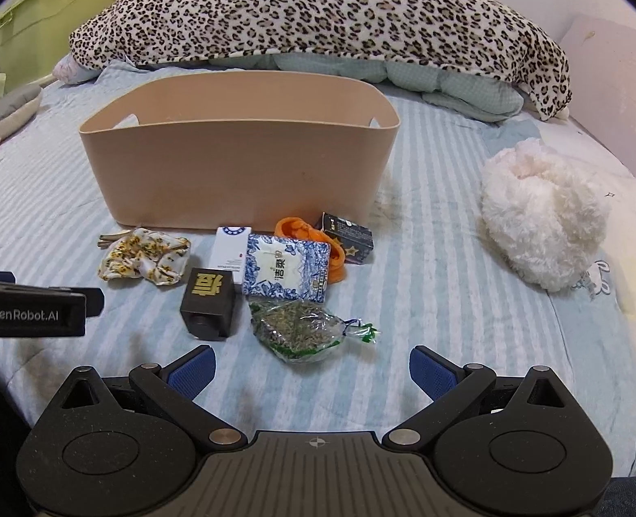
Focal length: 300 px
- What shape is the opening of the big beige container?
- A long rounded rectangle
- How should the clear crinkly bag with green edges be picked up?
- Gently, by its twisted end
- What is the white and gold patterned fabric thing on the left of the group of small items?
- Looks like a scrunchie
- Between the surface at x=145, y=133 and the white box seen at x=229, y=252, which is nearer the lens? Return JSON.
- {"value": "surface at x=145, y=133"}
